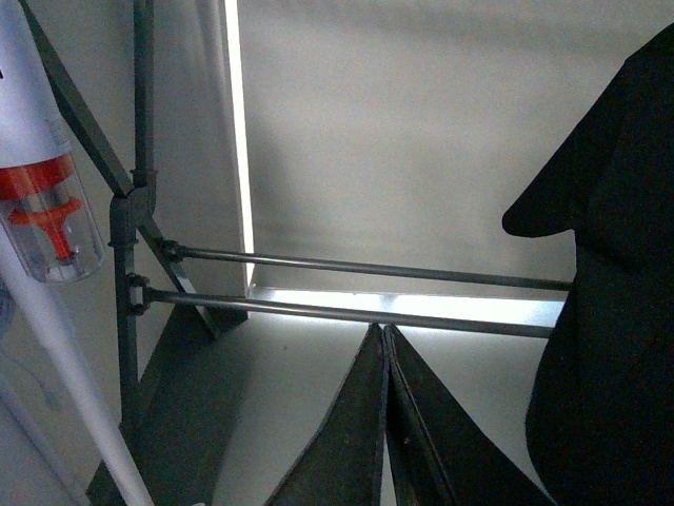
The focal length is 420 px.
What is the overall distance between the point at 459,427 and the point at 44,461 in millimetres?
1050

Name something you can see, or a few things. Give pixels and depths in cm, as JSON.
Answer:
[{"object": "white vacuum cleaner", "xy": [43, 200], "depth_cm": 47.8}]

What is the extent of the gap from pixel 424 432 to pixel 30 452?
100.1cm

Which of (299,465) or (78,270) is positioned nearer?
(299,465)

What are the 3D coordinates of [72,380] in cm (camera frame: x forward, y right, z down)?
(61.8, -39.2, 17.9)

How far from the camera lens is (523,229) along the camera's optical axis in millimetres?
699

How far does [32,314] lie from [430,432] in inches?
25.28

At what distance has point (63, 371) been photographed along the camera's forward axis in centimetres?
60.8

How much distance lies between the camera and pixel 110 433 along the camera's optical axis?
696 millimetres

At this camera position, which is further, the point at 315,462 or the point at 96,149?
the point at 96,149

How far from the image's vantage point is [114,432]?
2.318 feet

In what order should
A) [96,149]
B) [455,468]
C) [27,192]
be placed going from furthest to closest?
1. [96,149]
2. [27,192]
3. [455,468]

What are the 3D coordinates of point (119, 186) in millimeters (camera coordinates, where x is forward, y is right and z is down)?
(774, -402, -135)

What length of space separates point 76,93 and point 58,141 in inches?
7.78

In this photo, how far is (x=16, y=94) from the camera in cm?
41.3

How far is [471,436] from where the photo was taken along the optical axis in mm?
67

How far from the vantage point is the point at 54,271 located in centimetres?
52.7

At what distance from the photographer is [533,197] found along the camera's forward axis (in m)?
0.670
